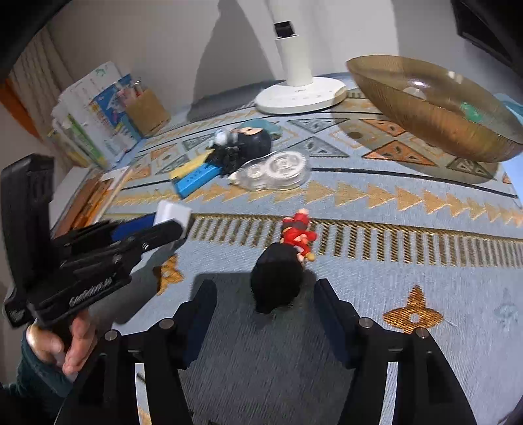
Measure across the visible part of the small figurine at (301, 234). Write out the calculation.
True size ≈ 2.7 cm
Opposite edges: (281, 233), (317, 236)
Size in pixels = √((317 − 281)² + (236 − 233)²) = 36 px
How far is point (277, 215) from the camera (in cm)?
16.8
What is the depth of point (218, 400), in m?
0.098
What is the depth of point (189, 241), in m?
0.182
